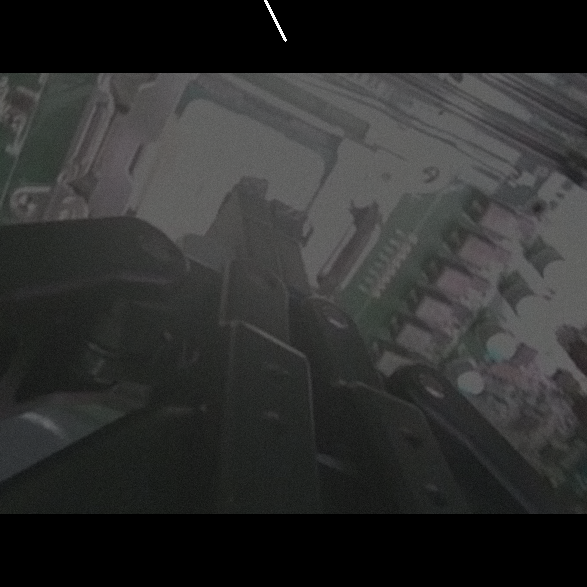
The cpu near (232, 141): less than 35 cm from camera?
Yes.
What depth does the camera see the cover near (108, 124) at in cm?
17.0 cm.
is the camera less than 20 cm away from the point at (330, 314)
Yes.
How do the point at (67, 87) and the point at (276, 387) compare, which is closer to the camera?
The point at (276, 387).
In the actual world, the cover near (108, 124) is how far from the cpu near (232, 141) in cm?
3.2 cm.
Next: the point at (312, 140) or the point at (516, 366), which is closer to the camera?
The point at (312, 140).
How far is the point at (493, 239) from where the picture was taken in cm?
19.8 cm.
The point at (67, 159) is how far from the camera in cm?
17.3 cm.
